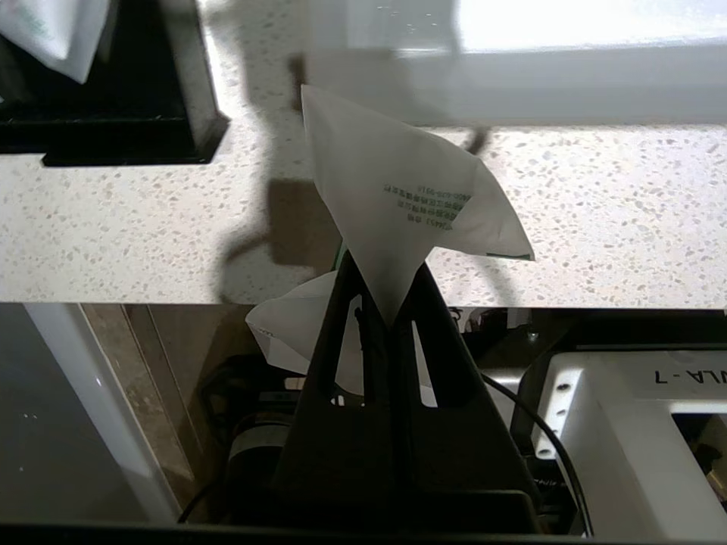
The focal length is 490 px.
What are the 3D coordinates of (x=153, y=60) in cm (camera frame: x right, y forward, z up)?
(-10.2, 23.4, 10.3)

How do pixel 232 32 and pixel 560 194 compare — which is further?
pixel 560 194

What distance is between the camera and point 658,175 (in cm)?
29.1

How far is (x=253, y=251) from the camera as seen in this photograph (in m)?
0.327

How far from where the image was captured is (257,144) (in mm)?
280

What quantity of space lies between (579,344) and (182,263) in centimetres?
31.8

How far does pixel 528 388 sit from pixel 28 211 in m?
0.396

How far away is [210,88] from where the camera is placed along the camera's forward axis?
0.853 ft

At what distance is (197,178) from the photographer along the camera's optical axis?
29.3cm

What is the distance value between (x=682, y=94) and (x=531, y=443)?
1.004ft

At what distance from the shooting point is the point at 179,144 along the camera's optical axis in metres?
0.242

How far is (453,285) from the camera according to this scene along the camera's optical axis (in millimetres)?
336

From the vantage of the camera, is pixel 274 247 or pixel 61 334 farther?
pixel 61 334

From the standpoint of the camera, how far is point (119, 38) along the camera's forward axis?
8.99 inches

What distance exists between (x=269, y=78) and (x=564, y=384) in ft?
1.089

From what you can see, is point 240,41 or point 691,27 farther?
point 691,27

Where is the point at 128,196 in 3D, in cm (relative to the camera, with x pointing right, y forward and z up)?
(-14.6, 29.9, 4.7)

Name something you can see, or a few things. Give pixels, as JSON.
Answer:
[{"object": "packet", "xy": [400, 190]}]
